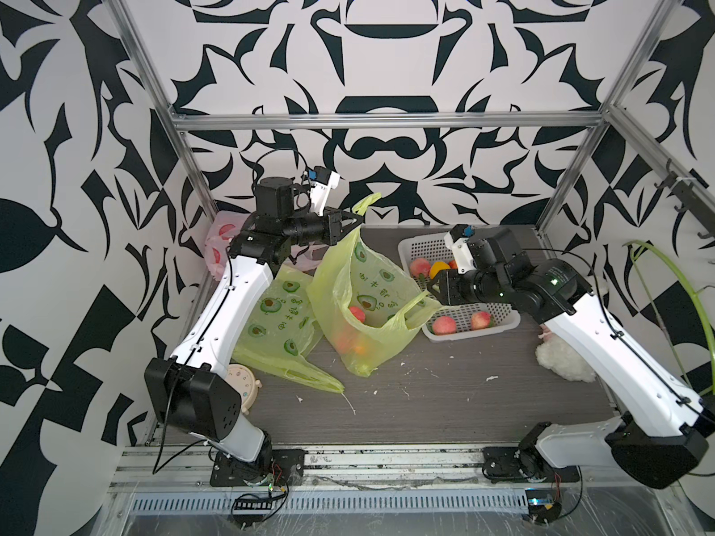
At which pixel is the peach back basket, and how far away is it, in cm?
(481, 319), 92.5 cm
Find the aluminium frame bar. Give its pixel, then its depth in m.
(179, 119), 0.930 m
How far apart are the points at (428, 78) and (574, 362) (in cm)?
80.3
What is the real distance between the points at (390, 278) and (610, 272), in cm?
63.5
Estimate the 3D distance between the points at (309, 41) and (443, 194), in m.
0.615
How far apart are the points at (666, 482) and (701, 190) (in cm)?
57.1
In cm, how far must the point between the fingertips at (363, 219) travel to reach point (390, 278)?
15.1
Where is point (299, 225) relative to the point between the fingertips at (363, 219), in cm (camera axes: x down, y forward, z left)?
2.3, -9.3, 11.7
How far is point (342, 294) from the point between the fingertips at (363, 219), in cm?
16.8
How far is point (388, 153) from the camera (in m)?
1.044
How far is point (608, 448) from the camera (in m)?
0.483
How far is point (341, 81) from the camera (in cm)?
88.3
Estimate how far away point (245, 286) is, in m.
0.499
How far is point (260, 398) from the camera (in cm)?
85.1
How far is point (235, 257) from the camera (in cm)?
53.0
